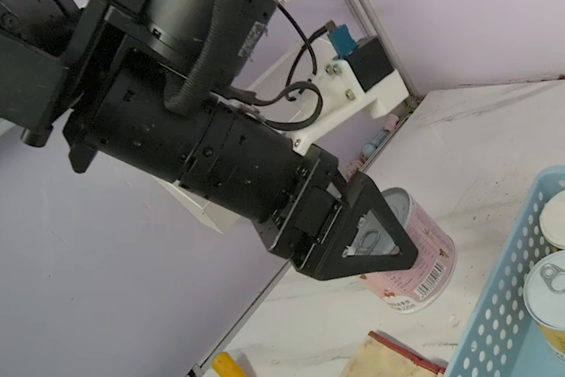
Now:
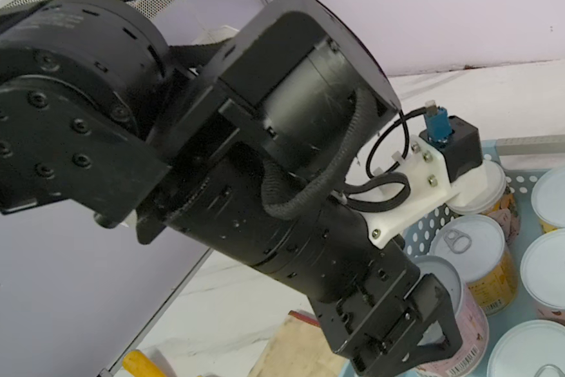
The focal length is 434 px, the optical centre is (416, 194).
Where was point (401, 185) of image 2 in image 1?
moved
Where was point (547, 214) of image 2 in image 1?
out of view
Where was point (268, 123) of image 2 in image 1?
moved
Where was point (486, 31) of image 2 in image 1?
out of view
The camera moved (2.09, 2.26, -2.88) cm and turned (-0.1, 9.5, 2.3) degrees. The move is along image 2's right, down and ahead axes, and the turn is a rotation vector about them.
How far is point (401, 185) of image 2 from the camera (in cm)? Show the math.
Match in image 1: it moved, so can't triangulate
Depth by eye ≈ 26.7 cm
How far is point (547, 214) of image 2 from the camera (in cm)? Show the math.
Match in image 1: out of view, so can't triangulate
Depth by eye ≈ 40.2 cm
